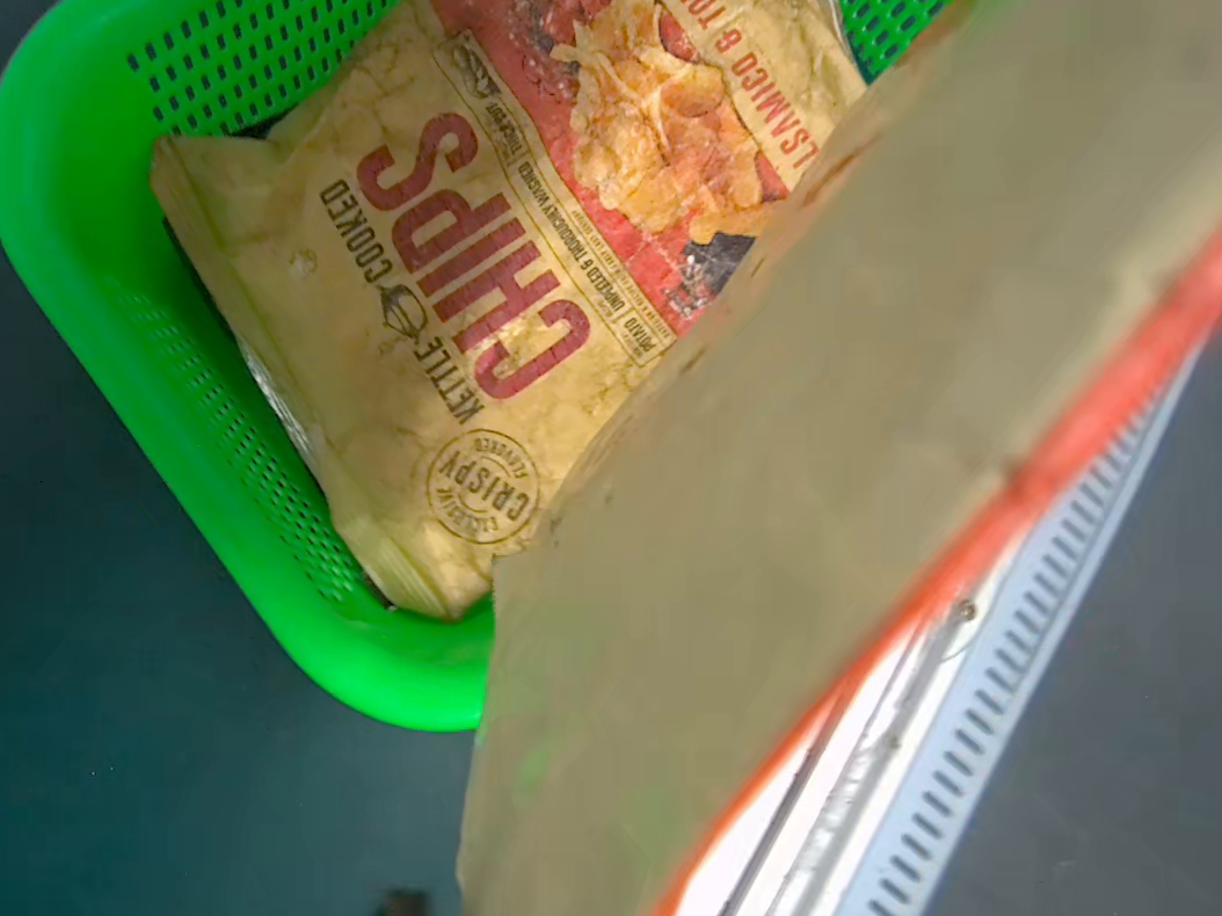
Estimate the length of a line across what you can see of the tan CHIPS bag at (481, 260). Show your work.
Actual size ≈ 27.9 cm
Endpoints: (277, 401), (833, 18)
Size in the image = √((833 − 277)² + (401 − 18)²) = 675 px
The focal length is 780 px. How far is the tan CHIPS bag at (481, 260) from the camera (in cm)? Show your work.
Depth = focal length × actual size / size in the image = 780 × 27.9 / 675 = 32.2 cm
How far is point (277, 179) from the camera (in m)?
0.300
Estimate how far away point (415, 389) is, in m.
0.304
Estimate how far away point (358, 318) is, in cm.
30.2
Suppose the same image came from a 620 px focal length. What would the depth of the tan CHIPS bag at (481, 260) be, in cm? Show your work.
Depth = focal length × actual size / size in the image = 620 × 27.9 / 675 = 25.6 cm
